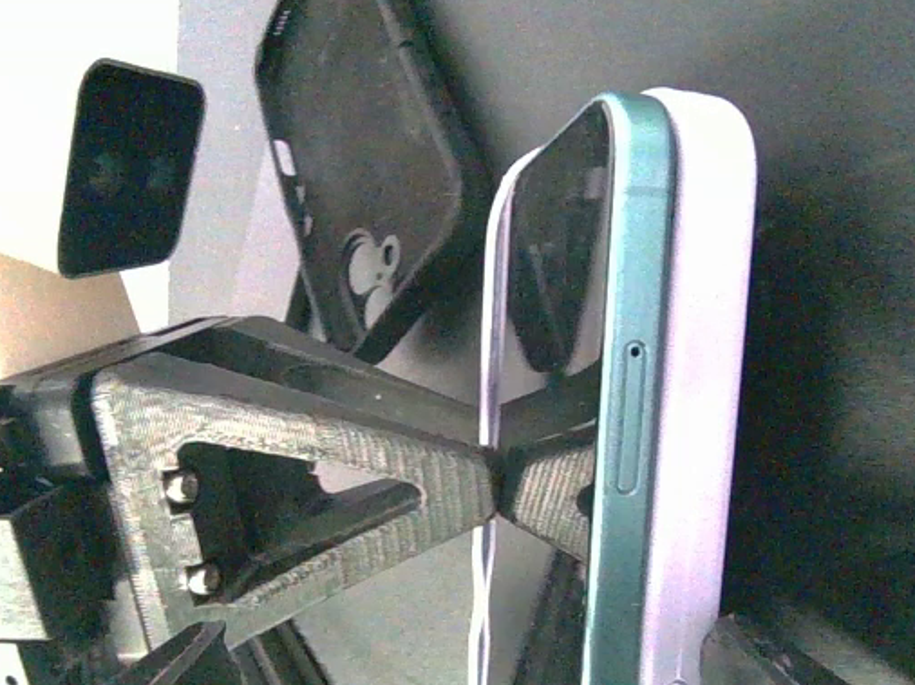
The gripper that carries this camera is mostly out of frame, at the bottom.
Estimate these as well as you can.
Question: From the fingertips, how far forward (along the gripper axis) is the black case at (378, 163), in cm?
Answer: 15.3

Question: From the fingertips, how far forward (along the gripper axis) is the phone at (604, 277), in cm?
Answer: 1.9

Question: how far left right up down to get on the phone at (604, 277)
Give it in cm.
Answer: right: 1.7 and up: 4.7

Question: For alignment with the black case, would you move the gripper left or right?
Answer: left

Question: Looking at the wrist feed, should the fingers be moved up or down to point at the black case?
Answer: up

